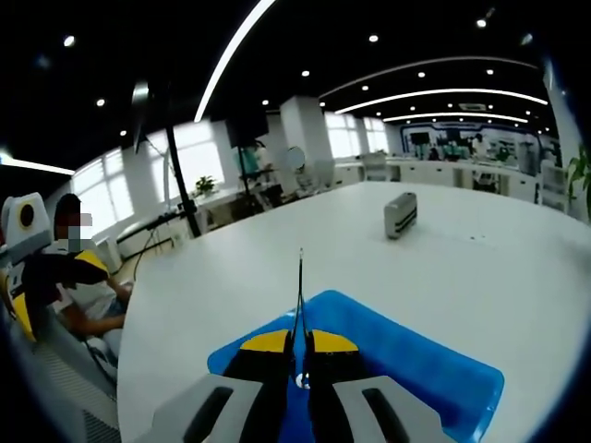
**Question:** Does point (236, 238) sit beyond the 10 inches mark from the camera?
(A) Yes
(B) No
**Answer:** A

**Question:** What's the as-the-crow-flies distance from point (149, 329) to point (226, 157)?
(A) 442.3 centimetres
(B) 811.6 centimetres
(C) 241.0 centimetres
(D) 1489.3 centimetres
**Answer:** A

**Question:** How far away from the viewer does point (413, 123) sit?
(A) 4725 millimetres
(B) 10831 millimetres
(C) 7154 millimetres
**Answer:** A

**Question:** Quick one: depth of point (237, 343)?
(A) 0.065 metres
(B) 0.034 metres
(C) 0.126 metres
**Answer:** C

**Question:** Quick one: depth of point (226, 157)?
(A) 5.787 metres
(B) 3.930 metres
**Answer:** B

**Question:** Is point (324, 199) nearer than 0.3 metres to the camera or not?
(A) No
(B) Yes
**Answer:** A

